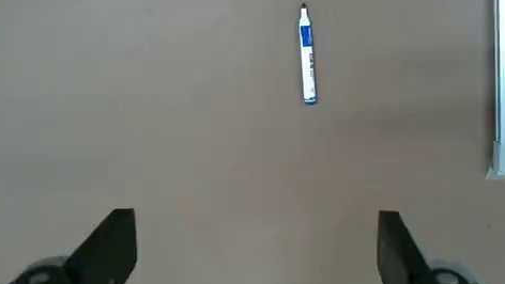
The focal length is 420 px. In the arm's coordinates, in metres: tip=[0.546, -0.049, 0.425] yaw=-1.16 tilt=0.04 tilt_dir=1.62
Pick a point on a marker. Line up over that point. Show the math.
Marker: at (308, 57)
Where the gripper would land: (291, 84)
Offset right in the picture ≈ 0.023 m
Offset up in the picture ≈ 0.039 m
Picture right, in the arm's axes = (cos(yaw), sin(yaw)) = (cos(-1.16), sin(-1.16)) = (0.399, -0.917)
Picture up, in the arm's axes = (-sin(yaw), cos(yaw)) = (0.917, 0.399)
Move = offset right · picture right + offset up · picture up = 0.023 · (0.399, -0.917) + 0.039 · (0.917, 0.399) = (0.045, -0.006) m
Goal = tip + move = (0.546, -0.049) + (0.045, -0.006) = (0.591, -0.055) m
Length of the move = √(0.045² + (-0.006)²) = 0.045 m
Lined up before the move (within 0.02 m)? 0.045 ≥ 0.02, so no
